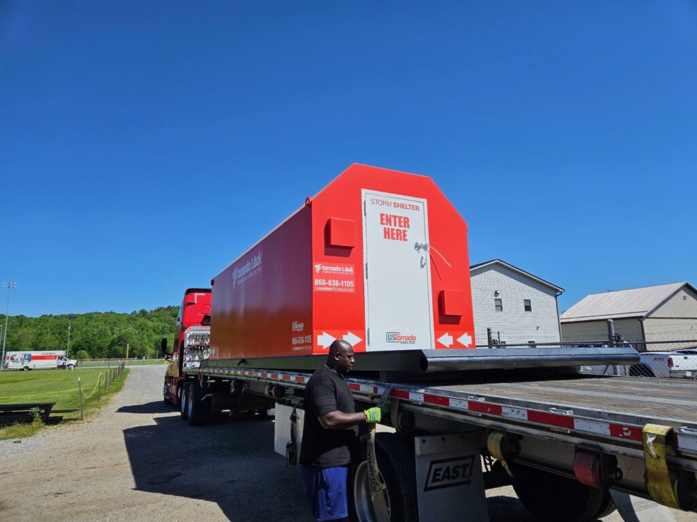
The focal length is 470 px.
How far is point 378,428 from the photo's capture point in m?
7.48

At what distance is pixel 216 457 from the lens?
336 inches

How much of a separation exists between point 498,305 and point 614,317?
10.6 meters

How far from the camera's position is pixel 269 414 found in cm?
1165

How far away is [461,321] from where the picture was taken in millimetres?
6676

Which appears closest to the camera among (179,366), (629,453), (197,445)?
(629,453)

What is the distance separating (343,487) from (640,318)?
36.5 metres

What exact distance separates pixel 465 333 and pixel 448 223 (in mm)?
1590

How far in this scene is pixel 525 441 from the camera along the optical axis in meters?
2.89

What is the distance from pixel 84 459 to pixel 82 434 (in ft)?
10.3

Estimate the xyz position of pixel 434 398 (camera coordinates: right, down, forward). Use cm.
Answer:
(58, 93, 318)

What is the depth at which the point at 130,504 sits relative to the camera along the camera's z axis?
19.6ft

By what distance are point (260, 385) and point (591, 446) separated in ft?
21.3

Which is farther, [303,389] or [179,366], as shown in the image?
[179,366]

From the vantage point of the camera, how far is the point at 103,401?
18938 mm

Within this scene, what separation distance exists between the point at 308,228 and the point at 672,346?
3434cm

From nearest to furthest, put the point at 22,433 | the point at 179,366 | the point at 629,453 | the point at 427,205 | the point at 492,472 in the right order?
the point at 629,453, the point at 492,472, the point at 427,205, the point at 22,433, the point at 179,366

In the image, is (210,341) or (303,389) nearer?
(303,389)

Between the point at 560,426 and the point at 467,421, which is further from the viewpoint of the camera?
the point at 467,421

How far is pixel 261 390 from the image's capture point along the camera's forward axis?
797 cm

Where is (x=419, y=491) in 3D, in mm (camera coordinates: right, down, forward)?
(503, 1633, 3344)

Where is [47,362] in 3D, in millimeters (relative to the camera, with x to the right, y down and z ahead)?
(-46797, 15811, 73500)

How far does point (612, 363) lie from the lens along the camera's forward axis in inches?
155
